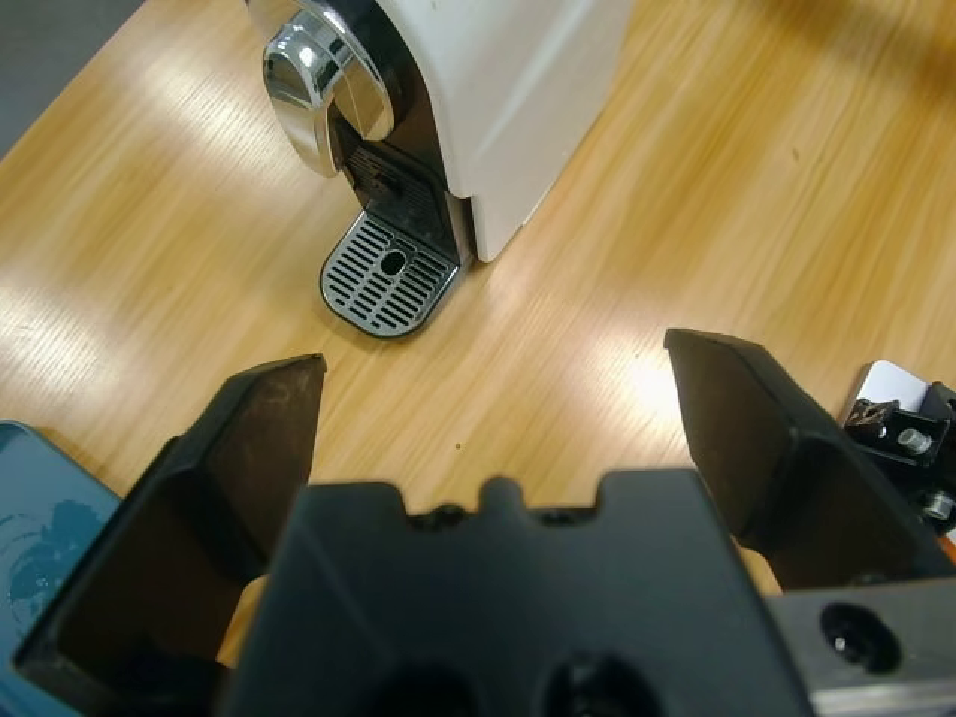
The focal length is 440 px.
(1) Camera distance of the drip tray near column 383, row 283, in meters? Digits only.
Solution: 0.31
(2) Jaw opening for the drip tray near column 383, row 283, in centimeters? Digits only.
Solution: 8
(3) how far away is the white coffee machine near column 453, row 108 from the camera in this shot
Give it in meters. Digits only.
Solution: 0.17
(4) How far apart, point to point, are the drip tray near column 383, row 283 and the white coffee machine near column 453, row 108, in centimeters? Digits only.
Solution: 16
